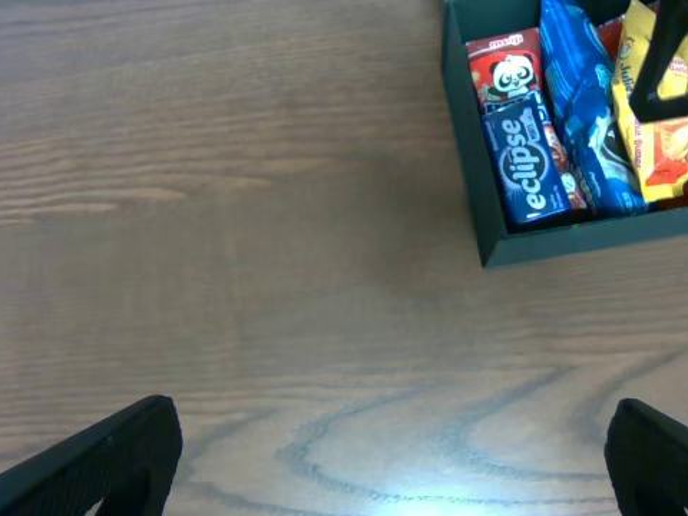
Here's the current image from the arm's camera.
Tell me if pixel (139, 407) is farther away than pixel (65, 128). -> nope
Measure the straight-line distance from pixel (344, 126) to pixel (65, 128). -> approx. 10.1 inches
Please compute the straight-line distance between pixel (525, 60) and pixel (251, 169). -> approx. 9.1 inches
